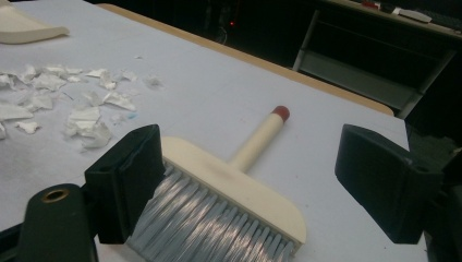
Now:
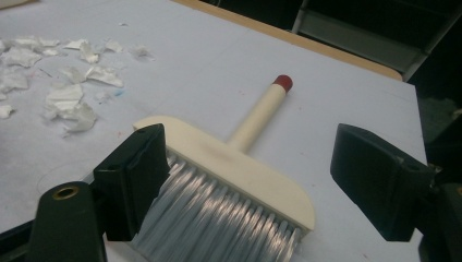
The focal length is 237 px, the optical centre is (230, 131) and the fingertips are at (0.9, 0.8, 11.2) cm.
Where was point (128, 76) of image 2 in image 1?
[140, 102]
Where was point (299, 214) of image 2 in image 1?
[292, 228]
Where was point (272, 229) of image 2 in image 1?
[267, 242]
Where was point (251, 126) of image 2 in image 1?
[250, 149]
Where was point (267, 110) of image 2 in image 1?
[265, 136]
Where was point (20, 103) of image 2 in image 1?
[44, 121]
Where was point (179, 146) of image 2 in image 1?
[184, 163]
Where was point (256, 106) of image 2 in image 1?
[256, 132]
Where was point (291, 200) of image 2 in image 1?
[285, 215]
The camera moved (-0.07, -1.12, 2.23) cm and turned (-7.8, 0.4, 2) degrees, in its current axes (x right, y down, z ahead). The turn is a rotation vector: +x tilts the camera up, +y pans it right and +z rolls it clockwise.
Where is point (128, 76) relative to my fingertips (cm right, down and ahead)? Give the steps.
Same point in image 1: (140, 102)
Lens distortion: small
Without the rotation = (140, 102) rotated by (7.8, -0.4, -2) degrees = (134, 72)
Shift in x = 134 − 128 = 6 px, too small to triangulate
Depth ≈ 27.4 cm
Right of the camera = (x − centre x) × depth ÷ focal length = (128 − 230) × 27.4 ÷ 237 = -11.8 cm
Down from the camera = (y − centre y) × depth ÷ focal length = (76 − 131) × 27.4 ÷ 237 = -6.4 cm
From the fingertips = (right, down, depth) − fingertips = (-11.8, -6.4, 27.4) − (0.9, 0.8, 11.2) = (-12.7, -7.2, 16.2) cm
Would the fingertips close on that exact spot? no
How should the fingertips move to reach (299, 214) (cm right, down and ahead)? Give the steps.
Same point in image 1: (292, 228)
Lens distortion: small
Without the rotation = (292, 228) rotated by (7.8, -0.4, -2) degrees = (290, 190)
Shift in y = 190 − 214 = -24 px
Pixels from centre = 190 − 131 = 59 px
Depth = (focal length × move down − pixels from centre × move ahead) ÷ shift = (237 × (-1.12) − 59 × 2.23) ÷ (-24) = (-265.44 − 131.57) ÷ (-24) = -397.01 ÷ (-24) = 16.5 cm
Right of the camera = (x − centre x) × depth ÷ focal length = (299 − 230) × 16.5 ÷ 237 = 4.8 cm
Down from the camera = (y − centre y) × depth ÷ focal length = (214 − 131) × 16.5 ÷ 237 = 5.8 cm
From the fingertips = (right, down, depth) − fingertips = (4.8, 5.8, 16.5) − (0.9, 0.8, 11.2) = (3.9, 5.0, 5.3) cm
Would the fingertips close on that exact spot? no
